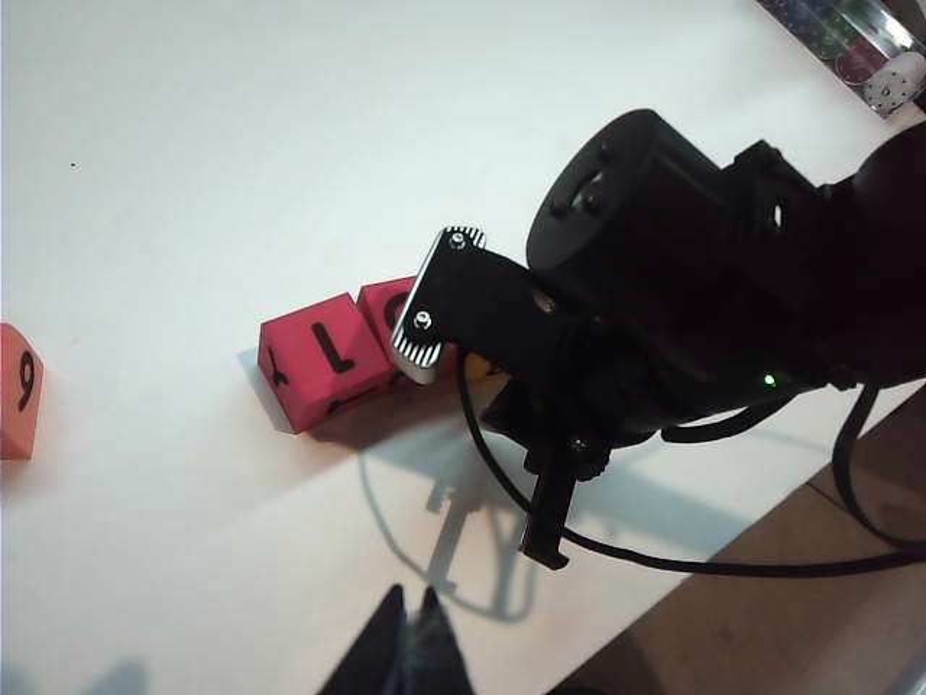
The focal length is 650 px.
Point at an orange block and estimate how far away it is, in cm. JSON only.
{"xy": [20, 365], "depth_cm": 31.5}
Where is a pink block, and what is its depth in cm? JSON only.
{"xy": [323, 362], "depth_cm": 31.9}
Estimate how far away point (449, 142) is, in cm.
49.5
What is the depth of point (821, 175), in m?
0.620
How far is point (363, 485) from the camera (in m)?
0.369
